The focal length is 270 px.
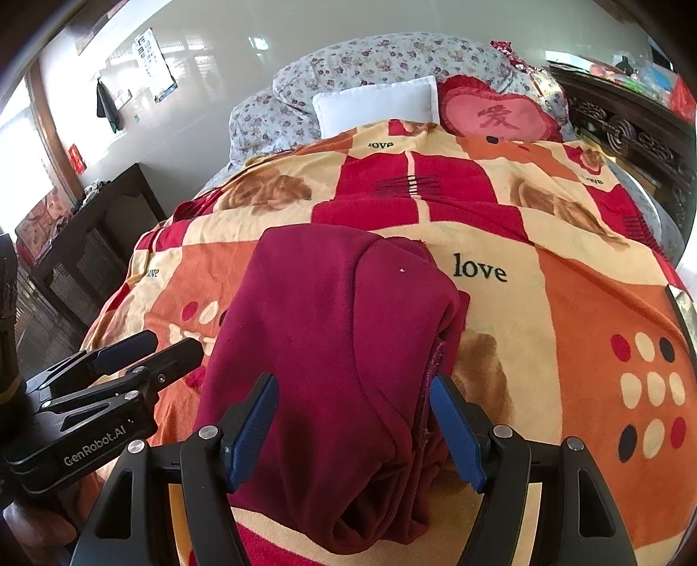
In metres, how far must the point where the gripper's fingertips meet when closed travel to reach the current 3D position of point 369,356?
0.027

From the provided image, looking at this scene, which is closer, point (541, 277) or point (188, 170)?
point (541, 277)

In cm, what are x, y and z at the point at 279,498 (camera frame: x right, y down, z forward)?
(-3.9, 10.5, 12.0)

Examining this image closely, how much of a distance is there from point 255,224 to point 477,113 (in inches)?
29.54

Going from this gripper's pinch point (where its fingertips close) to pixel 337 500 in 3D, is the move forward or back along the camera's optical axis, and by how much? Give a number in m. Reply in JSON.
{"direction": "back", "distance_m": 0.022}

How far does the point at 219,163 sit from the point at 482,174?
145.0 cm

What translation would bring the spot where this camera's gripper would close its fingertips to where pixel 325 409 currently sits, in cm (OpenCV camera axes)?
(-1.5, 2.0, 1.6)

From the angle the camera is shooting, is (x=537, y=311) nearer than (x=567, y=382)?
No

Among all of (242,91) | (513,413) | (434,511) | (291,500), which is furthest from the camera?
(242,91)

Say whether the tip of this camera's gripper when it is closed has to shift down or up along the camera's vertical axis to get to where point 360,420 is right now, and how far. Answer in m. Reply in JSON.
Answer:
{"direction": "down", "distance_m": 0.021}

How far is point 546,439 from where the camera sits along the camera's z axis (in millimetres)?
147

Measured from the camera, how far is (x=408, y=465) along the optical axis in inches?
4.79

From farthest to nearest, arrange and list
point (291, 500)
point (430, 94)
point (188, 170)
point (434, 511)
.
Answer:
1. point (188, 170)
2. point (430, 94)
3. point (434, 511)
4. point (291, 500)

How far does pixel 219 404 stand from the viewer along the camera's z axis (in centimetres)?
16.6

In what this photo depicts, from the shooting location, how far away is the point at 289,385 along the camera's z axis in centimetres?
16.3

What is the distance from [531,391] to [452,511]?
0.112 metres

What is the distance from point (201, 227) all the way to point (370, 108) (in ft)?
2.035

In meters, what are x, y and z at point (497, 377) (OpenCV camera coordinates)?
(0.118, 0.054, 0.189)

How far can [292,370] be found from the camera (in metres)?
0.170

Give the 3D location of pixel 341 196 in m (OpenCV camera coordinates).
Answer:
(-0.015, -0.192, 0.427)

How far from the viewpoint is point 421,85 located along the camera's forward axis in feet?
1.993

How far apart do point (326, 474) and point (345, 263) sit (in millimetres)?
141

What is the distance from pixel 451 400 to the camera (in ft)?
0.299

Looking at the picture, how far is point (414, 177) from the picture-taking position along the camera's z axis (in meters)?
0.407

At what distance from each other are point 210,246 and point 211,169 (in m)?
1.303

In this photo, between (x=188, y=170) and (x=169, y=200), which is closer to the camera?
(x=188, y=170)

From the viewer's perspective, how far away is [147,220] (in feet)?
4.960
